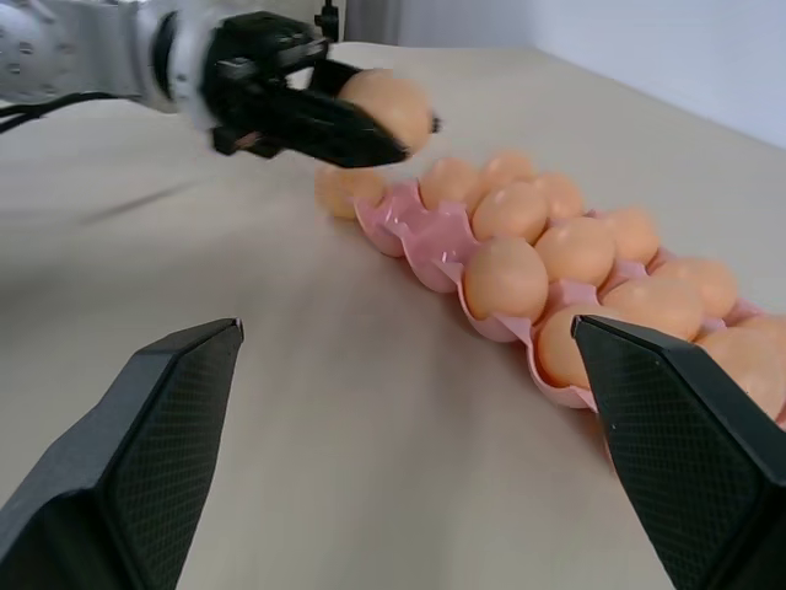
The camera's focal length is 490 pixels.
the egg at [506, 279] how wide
Approximately 4.0 centimetres.
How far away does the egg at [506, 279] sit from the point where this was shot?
Approximately 23.0 centimetres.
